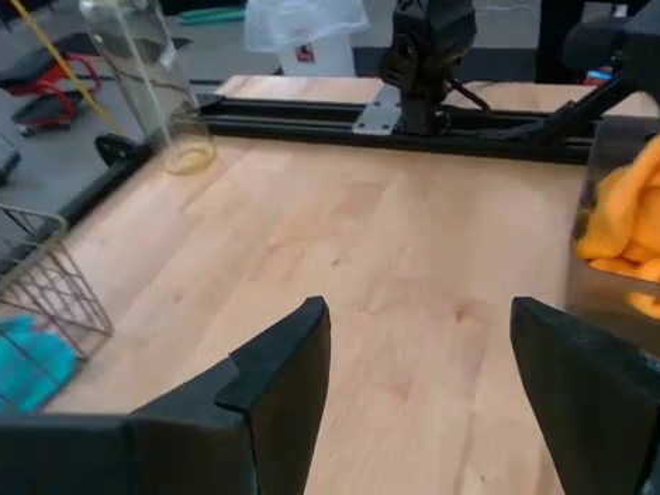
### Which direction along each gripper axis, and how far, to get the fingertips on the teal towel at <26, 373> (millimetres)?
Left by 294 millimetres / down by 164 millimetres / forward by 208 millimetres

